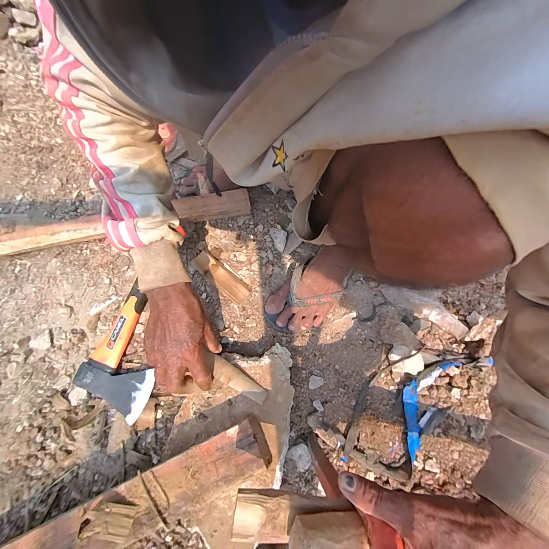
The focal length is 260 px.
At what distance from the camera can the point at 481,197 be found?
0.10 metres

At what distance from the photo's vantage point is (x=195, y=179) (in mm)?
632

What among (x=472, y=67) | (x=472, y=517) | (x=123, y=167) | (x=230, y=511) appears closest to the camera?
(x=472, y=67)

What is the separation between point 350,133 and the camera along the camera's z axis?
0.10 meters

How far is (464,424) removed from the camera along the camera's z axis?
17.51 inches

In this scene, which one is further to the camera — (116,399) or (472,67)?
(116,399)

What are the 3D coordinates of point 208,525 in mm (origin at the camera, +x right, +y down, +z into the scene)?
(-93, 348, 357)

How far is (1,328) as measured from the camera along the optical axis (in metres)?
0.52

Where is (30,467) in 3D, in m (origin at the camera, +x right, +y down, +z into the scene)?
(-0.403, 0.317, 0.417)

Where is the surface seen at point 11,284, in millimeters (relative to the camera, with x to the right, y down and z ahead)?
(-566, 22, 548)

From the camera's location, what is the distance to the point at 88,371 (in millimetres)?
438

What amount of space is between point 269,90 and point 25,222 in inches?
29.73

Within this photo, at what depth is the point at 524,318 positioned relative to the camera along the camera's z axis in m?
0.26

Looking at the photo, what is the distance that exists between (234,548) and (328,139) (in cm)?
48.9

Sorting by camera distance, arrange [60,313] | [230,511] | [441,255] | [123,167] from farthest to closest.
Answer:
[60,313]
[230,511]
[123,167]
[441,255]

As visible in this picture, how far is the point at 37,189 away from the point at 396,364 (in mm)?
925

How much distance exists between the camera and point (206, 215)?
55.5 cm

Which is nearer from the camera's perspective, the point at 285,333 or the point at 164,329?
the point at 164,329

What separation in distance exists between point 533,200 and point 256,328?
0.45 meters

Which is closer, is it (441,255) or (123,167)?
(441,255)

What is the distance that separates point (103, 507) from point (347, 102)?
48.4 centimetres

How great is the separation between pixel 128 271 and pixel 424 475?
2.134 feet

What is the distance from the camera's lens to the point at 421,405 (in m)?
0.46
